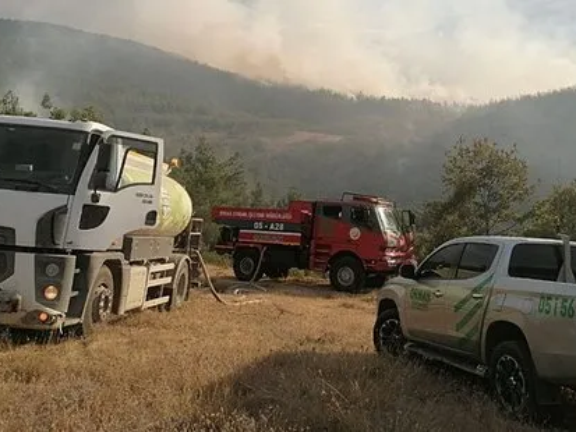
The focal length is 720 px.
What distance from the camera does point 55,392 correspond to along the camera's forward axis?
20.4 ft

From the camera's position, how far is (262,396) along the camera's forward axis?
6515 millimetres

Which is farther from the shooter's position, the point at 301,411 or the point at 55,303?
the point at 55,303

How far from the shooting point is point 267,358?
854 cm

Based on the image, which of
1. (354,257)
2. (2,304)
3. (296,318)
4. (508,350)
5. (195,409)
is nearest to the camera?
(195,409)

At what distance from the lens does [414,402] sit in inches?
260

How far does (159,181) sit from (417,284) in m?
4.27

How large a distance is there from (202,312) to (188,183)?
43.3m

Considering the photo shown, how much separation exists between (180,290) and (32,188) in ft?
18.6

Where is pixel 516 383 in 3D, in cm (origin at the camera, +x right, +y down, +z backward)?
(216, 158, -679)

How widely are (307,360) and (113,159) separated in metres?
3.67

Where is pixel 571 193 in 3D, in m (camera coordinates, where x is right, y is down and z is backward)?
(15.91, -1.29, -40.46)

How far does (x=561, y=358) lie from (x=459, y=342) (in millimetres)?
1890

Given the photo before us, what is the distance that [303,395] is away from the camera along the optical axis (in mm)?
6553

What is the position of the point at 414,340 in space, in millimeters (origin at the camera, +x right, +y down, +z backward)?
(1609, 1583, -9152)

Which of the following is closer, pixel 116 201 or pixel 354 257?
pixel 116 201

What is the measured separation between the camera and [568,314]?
6.29m

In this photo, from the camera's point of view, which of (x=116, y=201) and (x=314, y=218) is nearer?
(x=116, y=201)

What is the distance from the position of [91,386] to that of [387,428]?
273 cm

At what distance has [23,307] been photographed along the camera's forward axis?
28.2 feet

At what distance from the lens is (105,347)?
8.86 meters

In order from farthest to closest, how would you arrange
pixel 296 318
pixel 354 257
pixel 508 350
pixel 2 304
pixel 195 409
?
pixel 354 257, pixel 296 318, pixel 2 304, pixel 508 350, pixel 195 409

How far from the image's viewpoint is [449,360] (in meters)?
8.24
